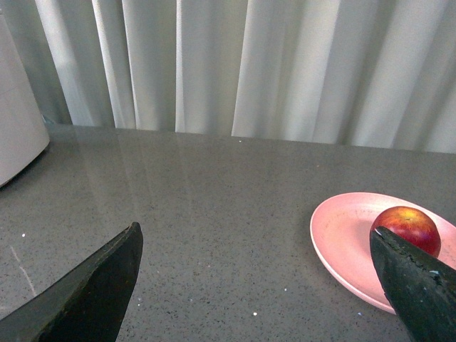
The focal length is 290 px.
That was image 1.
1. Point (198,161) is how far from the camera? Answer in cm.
63.6 centimetres.
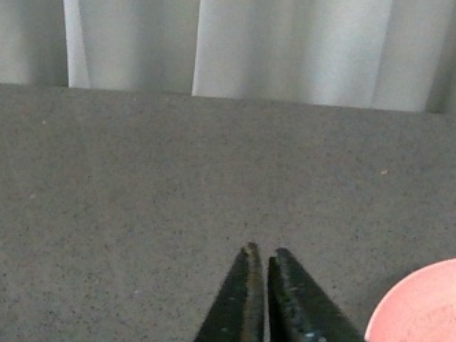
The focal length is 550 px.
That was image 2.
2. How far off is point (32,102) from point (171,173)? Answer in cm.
23.0 centimetres.
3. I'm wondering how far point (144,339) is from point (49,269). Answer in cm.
10.3 centimetres.
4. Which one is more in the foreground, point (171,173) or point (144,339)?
Point (144,339).
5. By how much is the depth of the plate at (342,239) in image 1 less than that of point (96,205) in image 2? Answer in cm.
6.4 centimetres.
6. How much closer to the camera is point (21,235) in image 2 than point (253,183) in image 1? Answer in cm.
10.4 centimetres.
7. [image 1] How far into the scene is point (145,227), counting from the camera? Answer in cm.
44.9 centimetres.
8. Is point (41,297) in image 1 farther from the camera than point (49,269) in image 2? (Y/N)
N.
